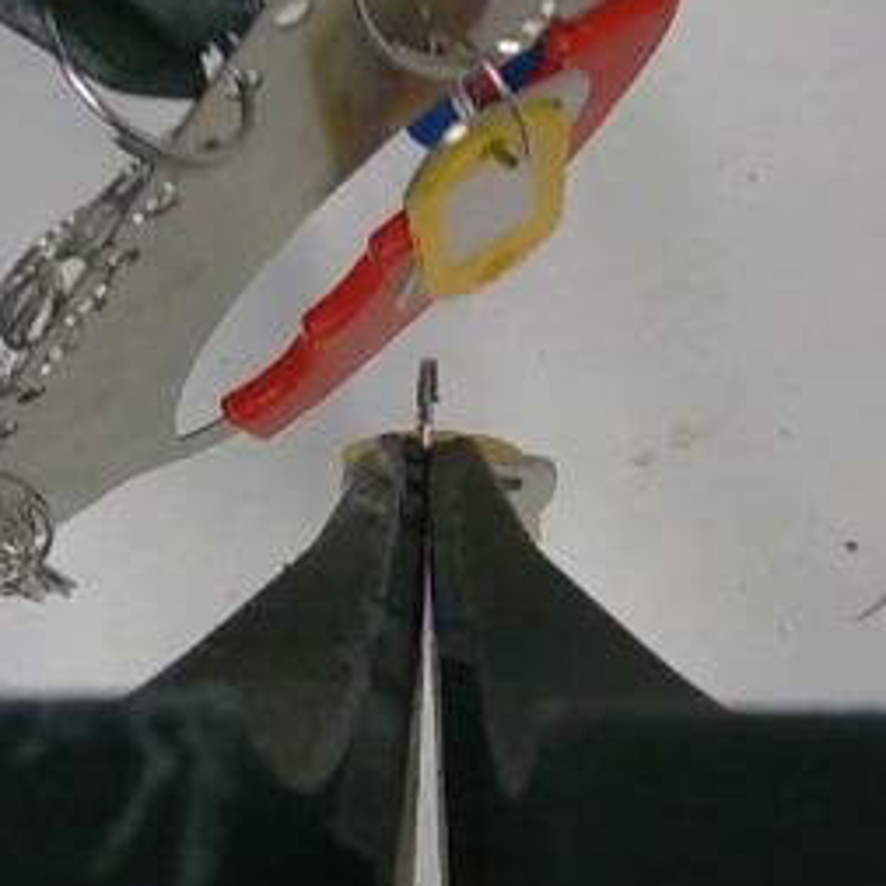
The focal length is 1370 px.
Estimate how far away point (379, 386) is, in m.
0.385
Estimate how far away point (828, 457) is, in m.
0.379
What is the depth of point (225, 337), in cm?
38.9
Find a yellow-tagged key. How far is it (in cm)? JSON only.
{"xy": [488, 187], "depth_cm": 15.6}
